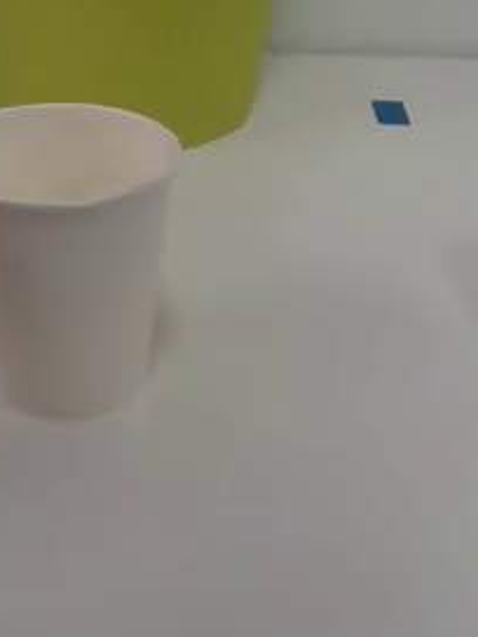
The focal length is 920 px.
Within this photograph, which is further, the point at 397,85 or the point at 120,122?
the point at 397,85

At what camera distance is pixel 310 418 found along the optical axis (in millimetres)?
302

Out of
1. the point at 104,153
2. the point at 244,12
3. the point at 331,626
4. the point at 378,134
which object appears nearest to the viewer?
the point at 331,626

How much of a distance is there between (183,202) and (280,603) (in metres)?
0.229

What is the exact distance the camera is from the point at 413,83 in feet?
1.899

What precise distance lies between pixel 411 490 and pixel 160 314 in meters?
0.121

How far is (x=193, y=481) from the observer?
0.275m

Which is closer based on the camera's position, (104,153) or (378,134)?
(104,153)

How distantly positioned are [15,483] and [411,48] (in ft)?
1.511

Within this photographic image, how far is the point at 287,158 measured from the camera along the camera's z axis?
1.555 ft

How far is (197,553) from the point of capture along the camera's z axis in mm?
252

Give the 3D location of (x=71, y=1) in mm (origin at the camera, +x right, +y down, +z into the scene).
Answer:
(-77, -145, 420)

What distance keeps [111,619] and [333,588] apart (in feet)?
0.194

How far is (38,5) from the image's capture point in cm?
42.4

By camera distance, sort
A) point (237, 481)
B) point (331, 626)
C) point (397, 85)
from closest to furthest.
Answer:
point (331, 626)
point (237, 481)
point (397, 85)

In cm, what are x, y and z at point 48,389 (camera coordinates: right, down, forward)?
(-6.0, 2.2, 28.7)

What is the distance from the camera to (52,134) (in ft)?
0.973

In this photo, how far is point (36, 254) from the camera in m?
0.251

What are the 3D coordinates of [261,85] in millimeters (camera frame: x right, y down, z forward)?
(13, -142, 561)

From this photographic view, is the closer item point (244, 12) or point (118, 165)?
point (118, 165)

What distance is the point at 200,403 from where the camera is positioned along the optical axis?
30.5cm

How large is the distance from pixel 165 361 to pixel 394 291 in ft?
0.340

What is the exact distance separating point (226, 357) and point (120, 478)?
0.070m
